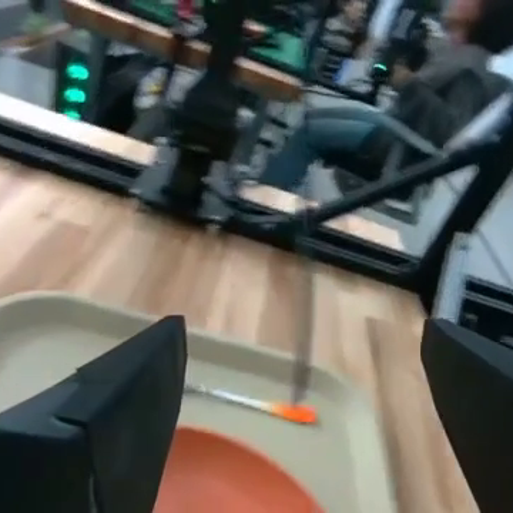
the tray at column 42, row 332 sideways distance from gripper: left: 213 millimeters
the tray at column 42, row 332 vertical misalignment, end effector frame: down: 140 millimeters
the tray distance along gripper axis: 256 millimeters
